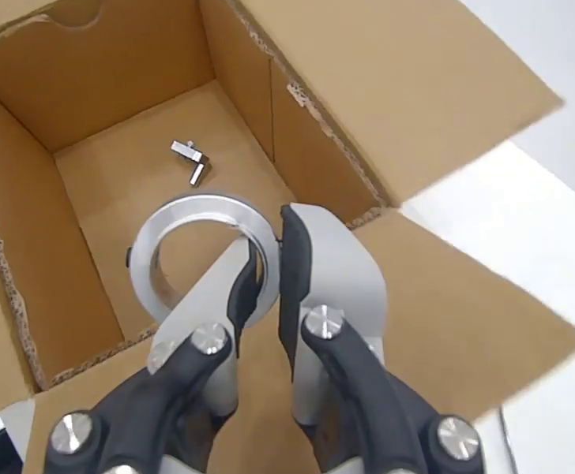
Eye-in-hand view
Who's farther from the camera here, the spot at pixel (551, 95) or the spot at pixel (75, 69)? the spot at pixel (75, 69)
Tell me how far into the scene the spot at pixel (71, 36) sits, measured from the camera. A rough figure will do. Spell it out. thirty-three centimetres
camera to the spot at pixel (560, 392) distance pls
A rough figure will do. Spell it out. thirty-four centimetres
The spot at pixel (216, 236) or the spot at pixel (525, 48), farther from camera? the spot at pixel (525, 48)
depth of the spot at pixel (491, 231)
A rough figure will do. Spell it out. forty centimetres
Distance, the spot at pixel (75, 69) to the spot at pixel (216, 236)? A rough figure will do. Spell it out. twenty-two centimetres
